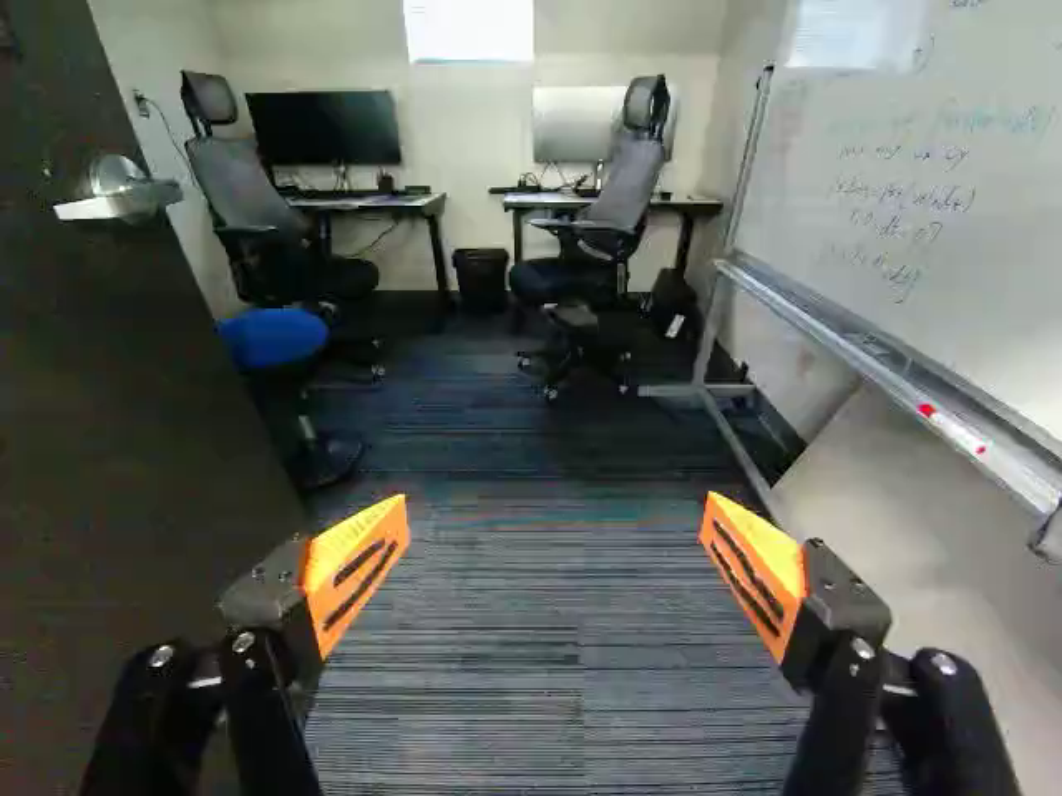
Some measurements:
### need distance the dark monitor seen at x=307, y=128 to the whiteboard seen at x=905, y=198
9.4 ft

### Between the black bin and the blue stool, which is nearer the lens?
the blue stool

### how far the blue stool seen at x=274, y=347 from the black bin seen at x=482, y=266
6.0 ft

